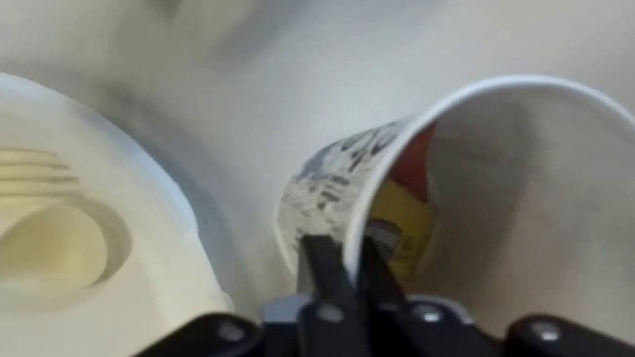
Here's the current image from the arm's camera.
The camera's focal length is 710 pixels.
### The point at column 361, row 316 is how far from the spoon at column 38, row 257?
18.1 cm

### Find the depth of the spoon at column 38, row 257.
26.9 cm

### Please tell me the depth of the point at column 231, row 170 as seen from the camera.
27.8 cm

### how far away is the point at column 361, row 316 from the camera in this shot
13.3 cm

### How far is the point at column 150, row 227 from me, looking through this camera?
26.3 cm

### Please tell me the depth of the point at column 310, row 93 as seen from the camera.
27.5 cm

